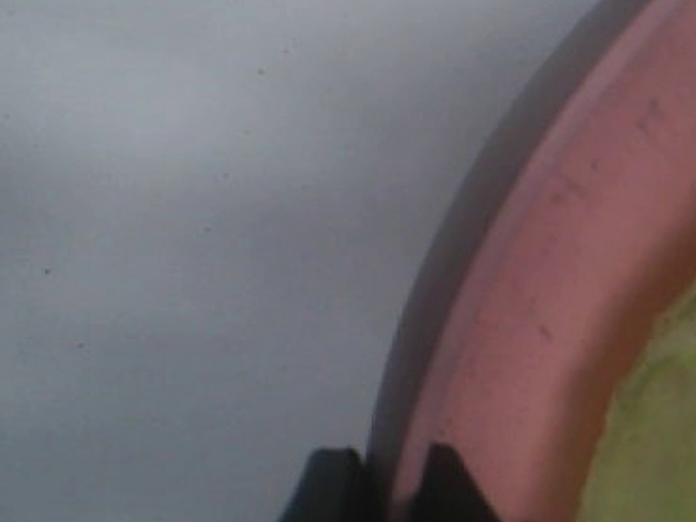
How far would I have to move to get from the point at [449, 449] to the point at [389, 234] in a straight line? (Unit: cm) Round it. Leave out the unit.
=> 15
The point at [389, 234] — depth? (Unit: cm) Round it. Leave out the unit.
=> 26
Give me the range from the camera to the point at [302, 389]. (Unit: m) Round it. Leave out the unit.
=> 0.27
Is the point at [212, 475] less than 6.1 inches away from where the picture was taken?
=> nope
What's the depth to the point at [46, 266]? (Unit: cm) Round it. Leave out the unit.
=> 23
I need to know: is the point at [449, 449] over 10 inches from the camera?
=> nope
